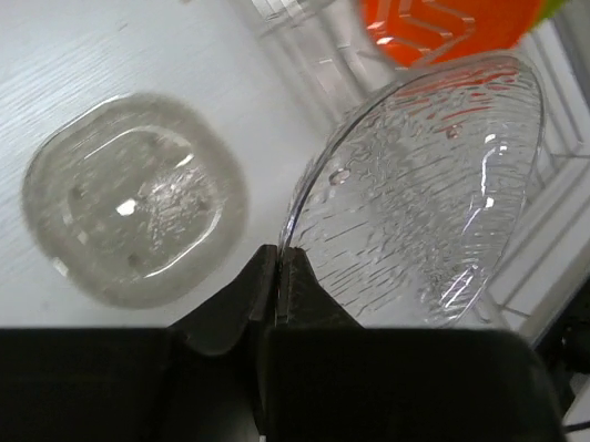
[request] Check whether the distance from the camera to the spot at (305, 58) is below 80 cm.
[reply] Yes.
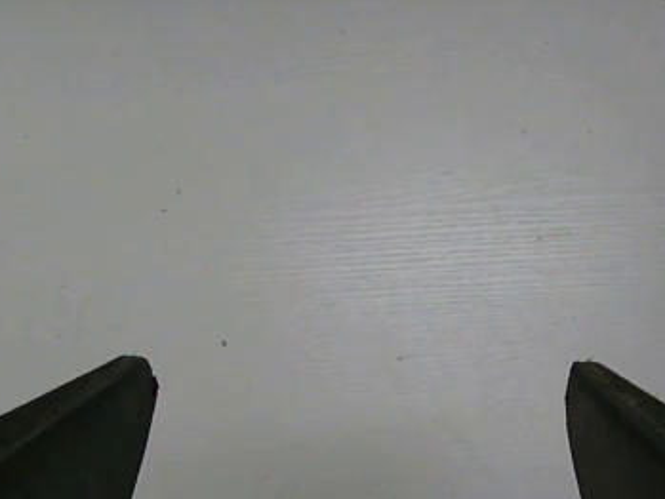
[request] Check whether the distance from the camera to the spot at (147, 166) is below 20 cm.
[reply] No.
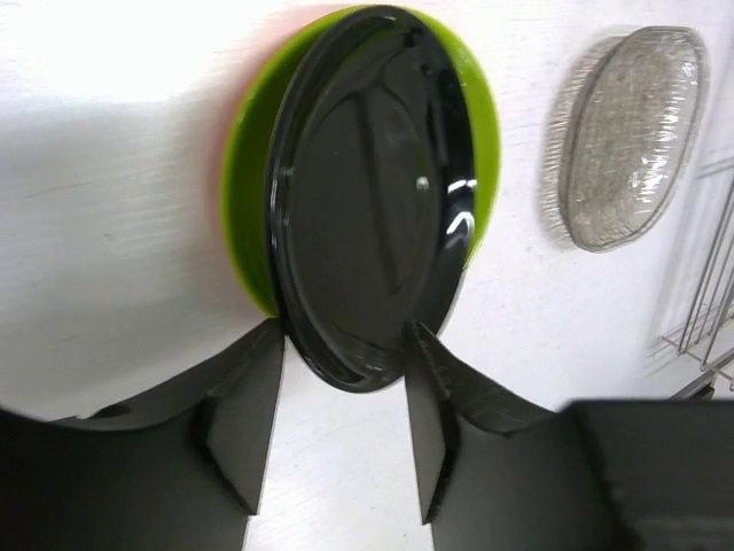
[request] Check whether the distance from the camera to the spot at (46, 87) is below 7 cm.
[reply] No.
